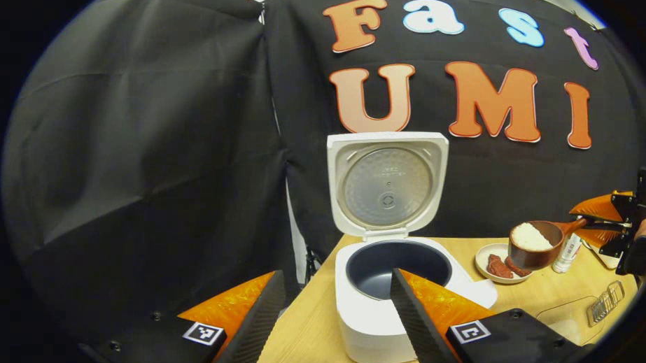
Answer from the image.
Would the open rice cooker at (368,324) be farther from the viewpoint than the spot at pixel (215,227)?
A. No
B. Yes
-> A
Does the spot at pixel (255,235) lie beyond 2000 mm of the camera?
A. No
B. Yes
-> A
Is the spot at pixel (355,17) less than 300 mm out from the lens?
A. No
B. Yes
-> A
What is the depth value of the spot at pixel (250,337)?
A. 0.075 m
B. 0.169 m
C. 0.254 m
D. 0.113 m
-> A
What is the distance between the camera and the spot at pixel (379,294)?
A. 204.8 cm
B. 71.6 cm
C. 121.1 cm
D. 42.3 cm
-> D
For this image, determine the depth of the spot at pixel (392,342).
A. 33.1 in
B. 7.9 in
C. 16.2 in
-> B
